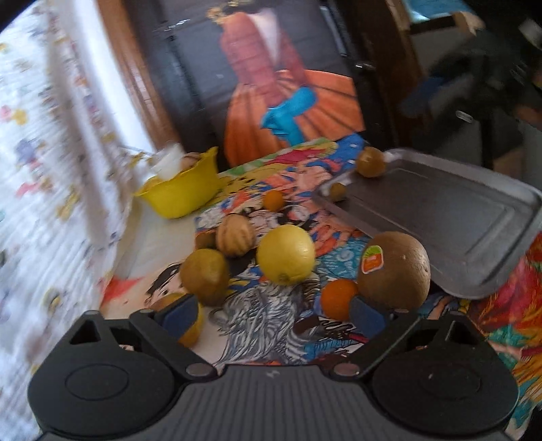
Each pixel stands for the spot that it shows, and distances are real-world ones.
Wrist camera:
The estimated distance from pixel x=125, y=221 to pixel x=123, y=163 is 165 mm.
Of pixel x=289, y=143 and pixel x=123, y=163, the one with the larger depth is pixel x=289, y=143.
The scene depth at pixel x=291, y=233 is 235 mm.
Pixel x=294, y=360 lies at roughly 163 mm from the camera.
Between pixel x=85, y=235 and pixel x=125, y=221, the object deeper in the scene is pixel x=125, y=221.
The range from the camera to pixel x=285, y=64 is 786 mm.
